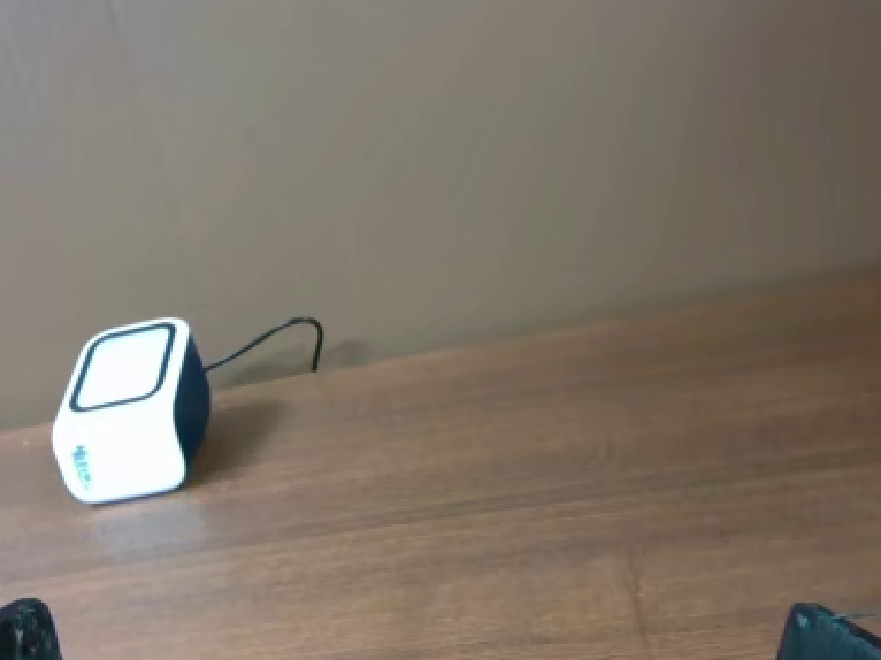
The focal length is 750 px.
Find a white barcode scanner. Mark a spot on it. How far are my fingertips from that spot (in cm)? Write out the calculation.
Where the fingertips would meet: at (416, 637), depth ≈ 9.5 cm
White barcode scanner: at (136, 401), depth ≈ 51.1 cm
Ahead = object depth − fingertip depth = 51.1 − 9.5 = 41.6 cm
Right of the fingertips ≈ -19.3 cm
Down from the fingertips ≈ -0.9 cm
Distance = √(ahead² + right² + down²) = √(41.6² + (-19.3)² + (-0.9)²) = 45.9 cm
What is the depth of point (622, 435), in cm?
46.0
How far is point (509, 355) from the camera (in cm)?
60.0
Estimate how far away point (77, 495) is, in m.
0.520
